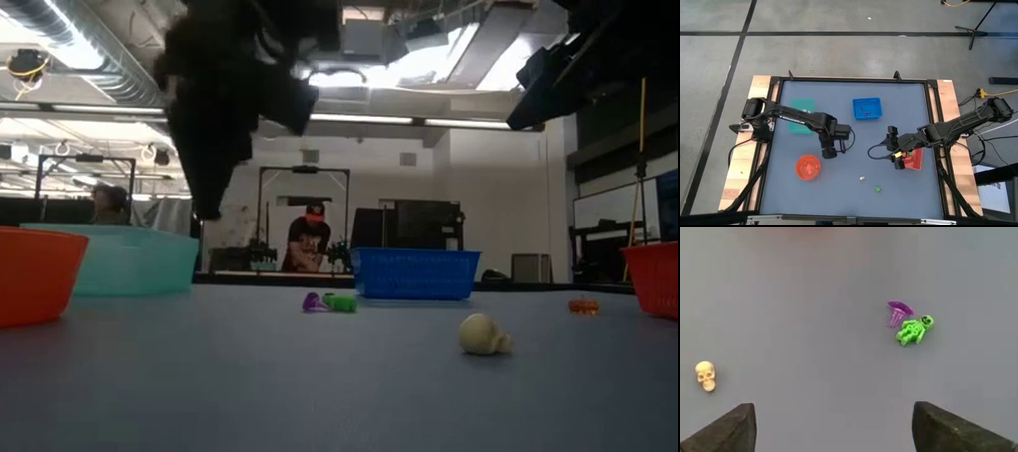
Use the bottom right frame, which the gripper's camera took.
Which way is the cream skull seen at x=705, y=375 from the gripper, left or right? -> Left.
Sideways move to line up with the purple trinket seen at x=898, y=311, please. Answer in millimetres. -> 73 mm to the right.
